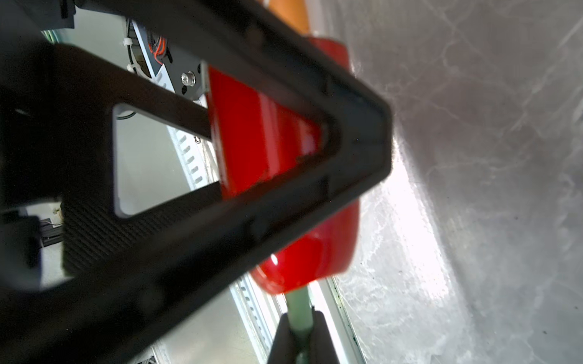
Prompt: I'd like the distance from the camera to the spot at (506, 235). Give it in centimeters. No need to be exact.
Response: 12 centimeters

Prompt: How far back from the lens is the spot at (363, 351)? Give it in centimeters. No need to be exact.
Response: 19 centimeters

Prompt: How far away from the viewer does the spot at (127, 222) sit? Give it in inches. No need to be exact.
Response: 4 inches

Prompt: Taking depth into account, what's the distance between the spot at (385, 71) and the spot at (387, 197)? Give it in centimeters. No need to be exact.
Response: 7 centimeters

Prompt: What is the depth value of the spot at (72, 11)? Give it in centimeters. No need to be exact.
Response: 13 centimeters

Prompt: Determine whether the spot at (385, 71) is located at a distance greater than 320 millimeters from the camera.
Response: no

